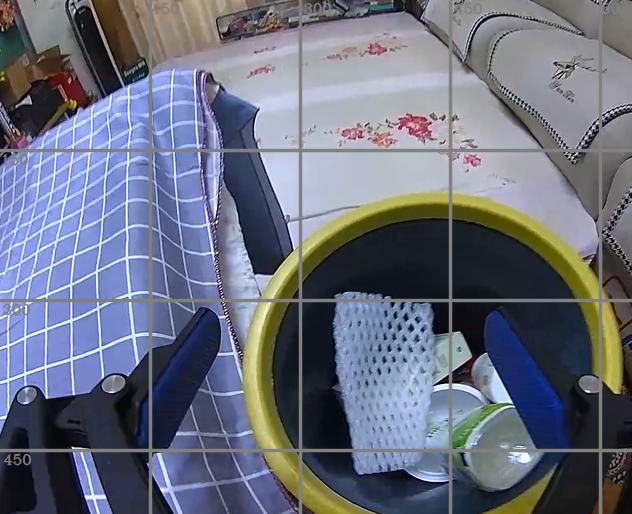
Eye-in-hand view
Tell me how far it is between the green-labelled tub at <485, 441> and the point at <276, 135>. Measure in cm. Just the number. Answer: 113.6
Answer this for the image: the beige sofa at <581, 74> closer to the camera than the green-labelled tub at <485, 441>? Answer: No.
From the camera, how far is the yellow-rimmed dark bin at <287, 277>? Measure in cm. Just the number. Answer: 22.6
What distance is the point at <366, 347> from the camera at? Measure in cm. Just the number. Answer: 25.3
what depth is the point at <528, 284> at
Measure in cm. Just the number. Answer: 22.4
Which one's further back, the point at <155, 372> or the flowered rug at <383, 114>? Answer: flowered rug at <383, 114>
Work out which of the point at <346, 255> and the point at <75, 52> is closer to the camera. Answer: point at <346, 255>
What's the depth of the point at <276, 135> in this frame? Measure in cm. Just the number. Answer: 114.3
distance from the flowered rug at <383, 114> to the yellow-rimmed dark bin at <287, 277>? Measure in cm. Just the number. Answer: 104.6
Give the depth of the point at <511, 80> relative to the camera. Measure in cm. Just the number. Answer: 88.3
